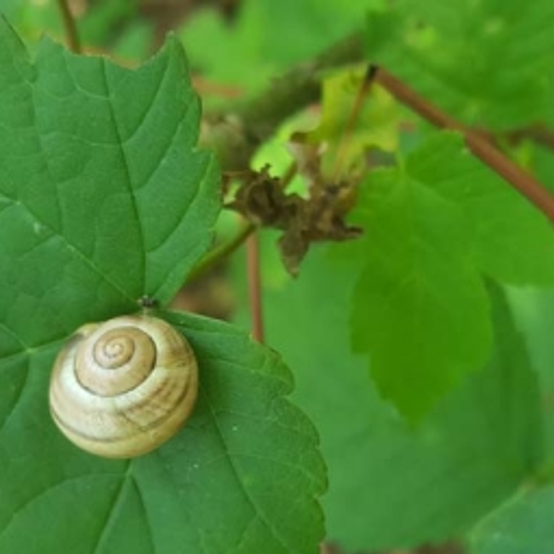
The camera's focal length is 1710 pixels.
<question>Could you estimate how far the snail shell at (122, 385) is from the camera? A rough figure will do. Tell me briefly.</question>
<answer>About 215 mm from the camera.</answer>
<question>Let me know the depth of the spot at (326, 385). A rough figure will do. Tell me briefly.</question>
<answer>Somewhere near 310 mm.</answer>
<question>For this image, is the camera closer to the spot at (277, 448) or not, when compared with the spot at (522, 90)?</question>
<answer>Yes</answer>
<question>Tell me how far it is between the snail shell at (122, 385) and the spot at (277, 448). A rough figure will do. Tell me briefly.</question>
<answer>About 21 mm.</answer>
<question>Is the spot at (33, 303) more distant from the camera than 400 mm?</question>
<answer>No</answer>
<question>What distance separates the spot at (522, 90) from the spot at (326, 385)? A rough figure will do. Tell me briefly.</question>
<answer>Roughly 78 mm.</answer>
